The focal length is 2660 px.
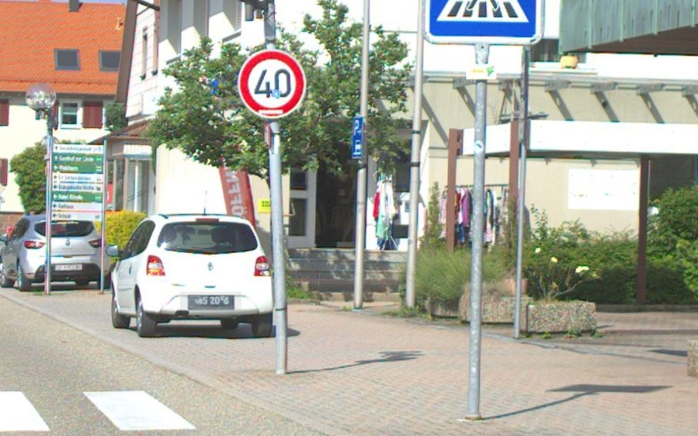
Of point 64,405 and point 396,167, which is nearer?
point 64,405

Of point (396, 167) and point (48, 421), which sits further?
point (396, 167)

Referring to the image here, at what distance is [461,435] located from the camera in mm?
17620

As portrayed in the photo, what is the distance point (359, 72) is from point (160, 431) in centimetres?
2450

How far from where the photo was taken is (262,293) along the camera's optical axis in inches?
1231

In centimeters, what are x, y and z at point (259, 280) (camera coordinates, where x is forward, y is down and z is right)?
(3131, 73, -105)

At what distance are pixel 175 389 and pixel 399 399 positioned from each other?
2.39 m

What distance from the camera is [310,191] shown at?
4693 centimetres

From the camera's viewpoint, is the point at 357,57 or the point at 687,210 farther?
the point at 687,210

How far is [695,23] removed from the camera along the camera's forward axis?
2198 centimetres

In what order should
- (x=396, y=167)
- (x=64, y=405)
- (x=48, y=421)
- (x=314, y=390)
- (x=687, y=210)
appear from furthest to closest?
(x=396, y=167)
(x=687, y=210)
(x=314, y=390)
(x=64, y=405)
(x=48, y=421)

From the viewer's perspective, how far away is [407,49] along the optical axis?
140ft

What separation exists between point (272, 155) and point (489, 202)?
6.80 meters

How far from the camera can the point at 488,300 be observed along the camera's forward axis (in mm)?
34623

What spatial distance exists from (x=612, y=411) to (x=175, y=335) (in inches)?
494

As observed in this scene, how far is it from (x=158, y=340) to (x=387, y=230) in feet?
61.0

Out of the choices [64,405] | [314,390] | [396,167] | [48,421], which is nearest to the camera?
[48,421]

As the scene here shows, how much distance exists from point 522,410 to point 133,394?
3.58 meters

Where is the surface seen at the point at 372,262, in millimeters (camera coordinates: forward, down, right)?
(47106, 779, 404)

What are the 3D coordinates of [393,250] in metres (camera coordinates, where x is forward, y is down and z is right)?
(47.50, 0.59, 0.78)

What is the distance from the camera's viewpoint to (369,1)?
155 feet

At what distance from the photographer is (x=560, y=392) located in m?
21.3

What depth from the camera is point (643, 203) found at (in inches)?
1893
